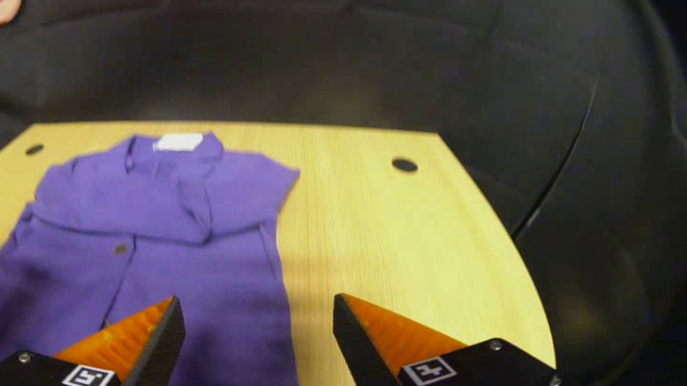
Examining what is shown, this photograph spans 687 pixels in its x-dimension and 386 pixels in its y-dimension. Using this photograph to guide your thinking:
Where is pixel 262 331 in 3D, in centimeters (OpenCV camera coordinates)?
(-6.6, 15.0, 25.3)

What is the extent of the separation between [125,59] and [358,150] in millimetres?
508

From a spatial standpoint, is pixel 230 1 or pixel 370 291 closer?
pixel 370 291

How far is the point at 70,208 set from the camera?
0.29 metres

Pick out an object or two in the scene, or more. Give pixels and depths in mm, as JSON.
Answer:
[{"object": "table", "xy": [398, 242], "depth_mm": 396}, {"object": "purple shirt", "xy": [171, 251], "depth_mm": 298}]

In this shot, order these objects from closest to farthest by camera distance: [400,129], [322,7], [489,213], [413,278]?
[413,278] < [322,7] < [489,213] < [400,129]

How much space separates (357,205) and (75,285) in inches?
15.31

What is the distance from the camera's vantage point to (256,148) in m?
0.54

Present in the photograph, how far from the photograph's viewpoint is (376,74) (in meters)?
0.54

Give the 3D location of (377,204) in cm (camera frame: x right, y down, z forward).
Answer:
(5.2, 1.9, 45.6)

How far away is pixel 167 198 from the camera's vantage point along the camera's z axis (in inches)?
13.83

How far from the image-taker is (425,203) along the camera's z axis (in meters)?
0.48

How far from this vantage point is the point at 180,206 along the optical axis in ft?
1.14

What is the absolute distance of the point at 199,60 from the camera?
46.5 cm

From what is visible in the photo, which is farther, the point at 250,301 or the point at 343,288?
the point at 343,288

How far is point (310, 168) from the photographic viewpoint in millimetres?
511

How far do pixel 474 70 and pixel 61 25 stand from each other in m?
0.85

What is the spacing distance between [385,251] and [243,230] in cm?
17.9
